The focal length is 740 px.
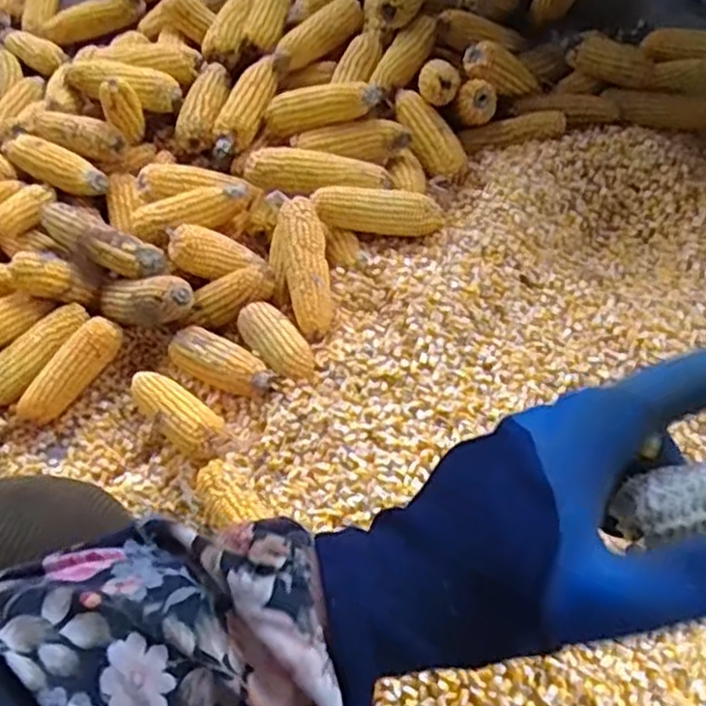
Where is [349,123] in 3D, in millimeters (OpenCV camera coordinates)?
(-5, -319, 1028)

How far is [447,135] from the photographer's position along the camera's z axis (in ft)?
3.361

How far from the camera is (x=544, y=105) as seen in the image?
108.4cm

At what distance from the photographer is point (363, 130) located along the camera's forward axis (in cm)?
100.0

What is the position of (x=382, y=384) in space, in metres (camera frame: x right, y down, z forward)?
(0.033, 0.035, 0.822)

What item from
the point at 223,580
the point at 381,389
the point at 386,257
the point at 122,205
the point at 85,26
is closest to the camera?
the point at 223,580

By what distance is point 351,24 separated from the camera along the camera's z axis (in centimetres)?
115.8

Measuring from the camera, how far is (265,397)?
2.839 feet

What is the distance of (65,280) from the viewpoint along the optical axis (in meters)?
0.966

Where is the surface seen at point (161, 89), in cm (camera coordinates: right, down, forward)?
(-28.2, -38.8, 108.7)

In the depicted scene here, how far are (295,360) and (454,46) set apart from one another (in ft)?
1.968

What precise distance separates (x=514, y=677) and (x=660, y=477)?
1.207 ft

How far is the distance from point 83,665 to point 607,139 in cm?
97.5

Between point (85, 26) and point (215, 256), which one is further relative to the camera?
point (85, 26)

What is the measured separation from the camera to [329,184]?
987mm

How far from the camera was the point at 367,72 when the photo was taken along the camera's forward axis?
3.584 ft

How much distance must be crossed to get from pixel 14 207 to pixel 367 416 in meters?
0.586

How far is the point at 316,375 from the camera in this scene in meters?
0.852

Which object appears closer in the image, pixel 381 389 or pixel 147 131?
pixel 381 389

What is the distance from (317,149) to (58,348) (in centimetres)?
43.3

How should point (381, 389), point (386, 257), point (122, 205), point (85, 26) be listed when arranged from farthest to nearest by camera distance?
point (85, 26), point (122, 205), point (386, 257), point (381, 389)

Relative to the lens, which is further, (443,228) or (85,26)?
(85,26)

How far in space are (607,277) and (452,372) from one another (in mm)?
264
